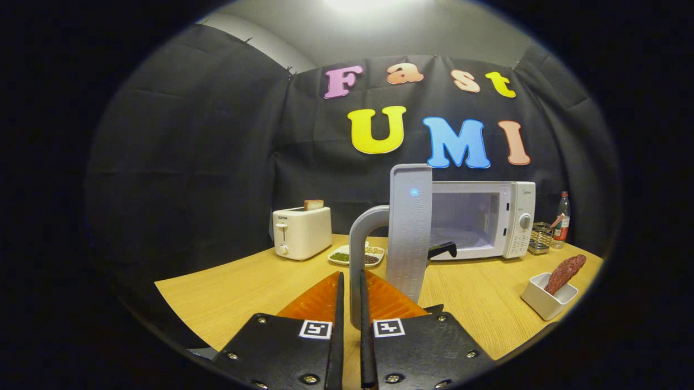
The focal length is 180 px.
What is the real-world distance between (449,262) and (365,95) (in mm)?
1002

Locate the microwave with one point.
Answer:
[481, 224]

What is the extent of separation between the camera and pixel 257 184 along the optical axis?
0.873 meters

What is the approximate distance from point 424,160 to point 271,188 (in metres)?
0.797

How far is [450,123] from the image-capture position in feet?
2.396

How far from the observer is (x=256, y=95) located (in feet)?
2.691

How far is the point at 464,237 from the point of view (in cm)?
47.3

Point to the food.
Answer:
(566,273)

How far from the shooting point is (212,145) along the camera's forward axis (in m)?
0.630

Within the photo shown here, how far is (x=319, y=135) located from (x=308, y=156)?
0.147 meters

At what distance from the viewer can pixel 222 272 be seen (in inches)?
14.82

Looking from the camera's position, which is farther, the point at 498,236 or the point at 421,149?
the point at 421,149

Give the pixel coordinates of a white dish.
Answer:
(548, 296)

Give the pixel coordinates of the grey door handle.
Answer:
(359, 254)

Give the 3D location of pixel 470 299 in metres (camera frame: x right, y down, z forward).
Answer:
(0.216, 0.210, 0.217)

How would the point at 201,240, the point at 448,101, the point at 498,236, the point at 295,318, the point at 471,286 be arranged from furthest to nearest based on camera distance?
1. the point at 448,101
2. the point at 201,240
3. the point at 498,236
4. the point at 471,286
5. the point at 295,318

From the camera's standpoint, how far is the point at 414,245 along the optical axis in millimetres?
117

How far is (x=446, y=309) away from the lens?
0.211 meters

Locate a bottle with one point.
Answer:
(562, 217)

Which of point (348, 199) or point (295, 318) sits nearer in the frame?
point (295, 318)

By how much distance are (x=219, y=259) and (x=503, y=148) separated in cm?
146.8

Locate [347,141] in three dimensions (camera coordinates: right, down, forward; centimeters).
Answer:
(-0.1, -31.0, 89.6)

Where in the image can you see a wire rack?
[540,238]
